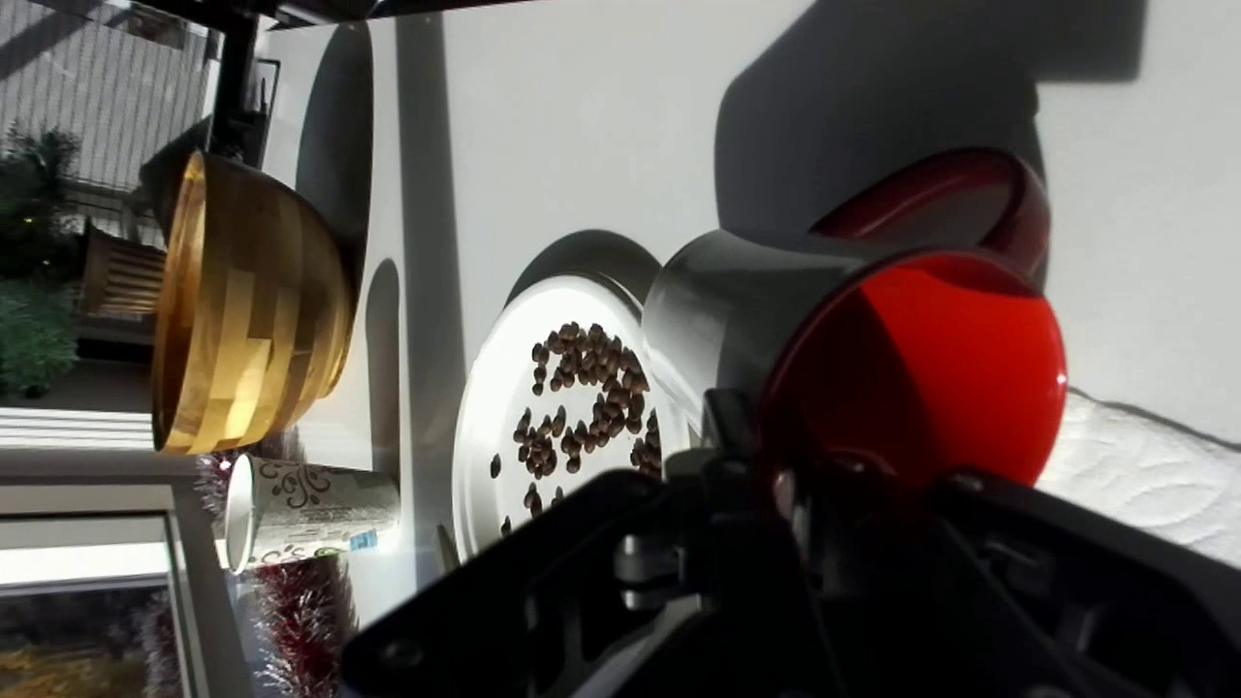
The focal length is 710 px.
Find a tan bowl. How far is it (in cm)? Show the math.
Position in the image: (256, 297)
Endpoints: (231, 446), (278, 181)
Apparent size = sqrt((278 - 231)^2 + (446 - 181)^2) = 269 px
Physical size ≈ 26.0 cm
Distance = focal length * physical size / apparent size = 710 * 26.0 / 269 = 68.6 cm
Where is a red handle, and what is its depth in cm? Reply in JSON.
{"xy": [958, 171], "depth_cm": 21.3}
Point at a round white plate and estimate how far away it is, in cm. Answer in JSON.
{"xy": [566, 299], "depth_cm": 40.6}
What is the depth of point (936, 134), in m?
0.253
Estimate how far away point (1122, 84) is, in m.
0.209
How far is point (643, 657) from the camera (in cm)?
9.1
